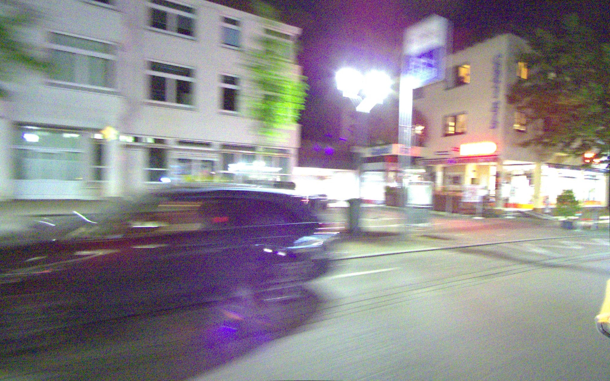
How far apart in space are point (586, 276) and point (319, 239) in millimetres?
5223

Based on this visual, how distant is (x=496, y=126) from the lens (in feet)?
59.0

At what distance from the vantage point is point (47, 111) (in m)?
14.0

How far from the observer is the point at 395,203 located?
815 inches

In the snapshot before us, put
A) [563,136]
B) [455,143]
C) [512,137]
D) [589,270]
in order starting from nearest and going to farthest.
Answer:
[589,270], [563,136], [512,137], [455,143]

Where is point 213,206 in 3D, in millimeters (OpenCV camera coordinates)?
(-1106, 155, 3711)

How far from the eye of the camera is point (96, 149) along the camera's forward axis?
16.1 m

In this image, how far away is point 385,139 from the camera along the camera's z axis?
22.1 m

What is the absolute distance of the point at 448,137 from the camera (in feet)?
67.9

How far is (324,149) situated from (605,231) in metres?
15.2

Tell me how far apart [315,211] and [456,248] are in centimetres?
532

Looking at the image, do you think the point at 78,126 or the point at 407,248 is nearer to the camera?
the point at 407,248

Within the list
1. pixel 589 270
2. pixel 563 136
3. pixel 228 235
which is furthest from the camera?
pixel 563 136

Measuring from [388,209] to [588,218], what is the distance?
8728 mm

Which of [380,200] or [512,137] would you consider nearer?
[512,137]

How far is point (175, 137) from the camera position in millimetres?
17791

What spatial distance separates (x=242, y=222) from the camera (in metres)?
3.83

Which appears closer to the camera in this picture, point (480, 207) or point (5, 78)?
point (5, 78)

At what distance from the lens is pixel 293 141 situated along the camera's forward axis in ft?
68.7

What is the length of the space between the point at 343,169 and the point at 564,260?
63.4 ft

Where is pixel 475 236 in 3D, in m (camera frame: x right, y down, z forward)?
(5.24, 1.31, 9.77)

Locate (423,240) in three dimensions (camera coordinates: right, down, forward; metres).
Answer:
(3.19, 1.27, 8.59)

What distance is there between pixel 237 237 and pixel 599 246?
10733mm
